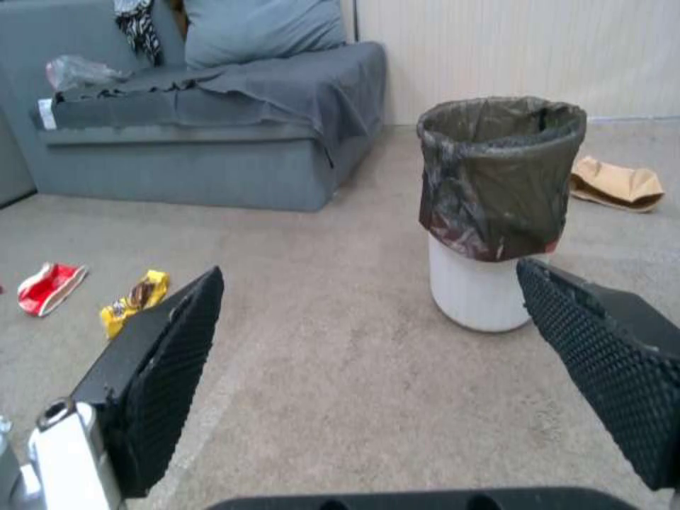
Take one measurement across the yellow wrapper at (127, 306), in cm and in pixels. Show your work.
Physical size: about 16.8 cm
Edge pixels: (104, 327), (167, 274)
Size in the image = sqrt((167 - 104)^2 + (327 - 274)^2) = 82 px
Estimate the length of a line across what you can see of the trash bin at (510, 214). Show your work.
Physical size: about 20.8 cm
Edge pixels: (420, 216), (565, 213)
Size in the image = sqrt((565 - 420)^2 + (216 - 213)^2) = 145 px
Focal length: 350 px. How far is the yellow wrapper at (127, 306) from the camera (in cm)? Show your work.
Depth = focal length * physical size / size in the image = 350 * 16.8 / 82 = 71.7 cm
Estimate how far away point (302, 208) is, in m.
1.04
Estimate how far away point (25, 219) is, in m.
1.26
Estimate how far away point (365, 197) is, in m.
1.05
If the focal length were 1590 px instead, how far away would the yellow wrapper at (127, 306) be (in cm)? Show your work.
Depth = focal length * physical size / size in the image = 1590 * 16.8 / 82 = 325.8 cm
